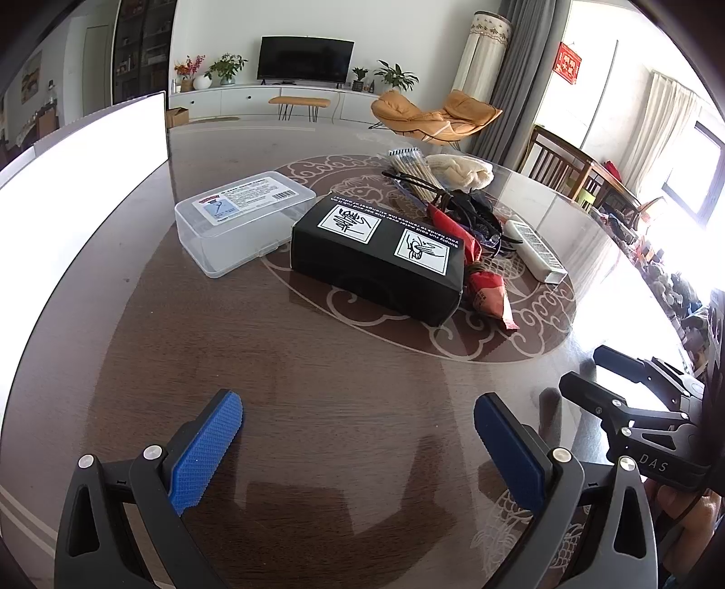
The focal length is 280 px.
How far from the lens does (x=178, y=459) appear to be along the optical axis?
60 mm

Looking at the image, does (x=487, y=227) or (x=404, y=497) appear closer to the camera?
(x=404, y=497)

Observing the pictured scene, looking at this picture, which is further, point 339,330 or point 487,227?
point 487,227

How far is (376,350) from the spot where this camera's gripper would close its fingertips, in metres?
0.028

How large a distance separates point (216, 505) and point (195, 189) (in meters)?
0.272

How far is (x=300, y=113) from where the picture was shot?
2.039 metres

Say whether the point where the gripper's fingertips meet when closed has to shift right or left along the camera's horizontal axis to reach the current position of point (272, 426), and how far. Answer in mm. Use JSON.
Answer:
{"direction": "left", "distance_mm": 37}

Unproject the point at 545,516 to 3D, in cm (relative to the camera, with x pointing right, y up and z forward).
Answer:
(4.4, -4.7, 4.0)

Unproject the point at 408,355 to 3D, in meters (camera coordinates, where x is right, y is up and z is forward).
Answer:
(0.030, -0.023, 0.152)

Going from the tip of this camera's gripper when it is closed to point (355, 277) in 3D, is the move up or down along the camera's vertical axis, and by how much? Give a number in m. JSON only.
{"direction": "up", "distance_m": 0.056}

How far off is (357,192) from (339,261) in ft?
0.476

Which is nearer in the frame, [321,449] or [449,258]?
[321,449]

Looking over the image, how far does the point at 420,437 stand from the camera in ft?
0.403

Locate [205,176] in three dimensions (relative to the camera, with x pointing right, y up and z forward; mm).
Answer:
(-165, 151, 249)

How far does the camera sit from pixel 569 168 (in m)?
1.575

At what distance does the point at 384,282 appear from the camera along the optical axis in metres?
0.157

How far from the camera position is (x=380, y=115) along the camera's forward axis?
1.586 metres

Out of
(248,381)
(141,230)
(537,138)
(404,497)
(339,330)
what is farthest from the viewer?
(537,138)

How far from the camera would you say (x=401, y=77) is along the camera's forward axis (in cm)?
201.7

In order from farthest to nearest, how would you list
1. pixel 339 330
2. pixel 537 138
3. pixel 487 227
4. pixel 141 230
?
pixel 537 138, pixel 487 227, pixel 141 230, pixel 339 330

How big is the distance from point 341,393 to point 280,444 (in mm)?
38

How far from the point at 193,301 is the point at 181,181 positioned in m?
0.193

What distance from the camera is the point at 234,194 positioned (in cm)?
16.8

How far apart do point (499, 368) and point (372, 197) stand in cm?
20.0

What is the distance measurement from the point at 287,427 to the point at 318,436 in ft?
0.048

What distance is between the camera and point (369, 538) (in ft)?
0.290

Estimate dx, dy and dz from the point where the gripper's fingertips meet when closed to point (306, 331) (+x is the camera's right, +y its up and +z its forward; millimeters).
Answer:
(-26, 25, 20)
